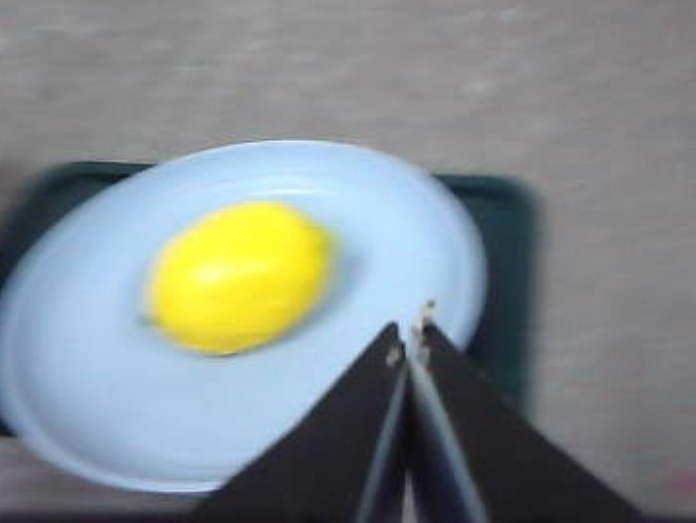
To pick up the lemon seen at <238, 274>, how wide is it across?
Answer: ~7.2 cm.
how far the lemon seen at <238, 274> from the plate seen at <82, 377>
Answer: ~8.2 cm.
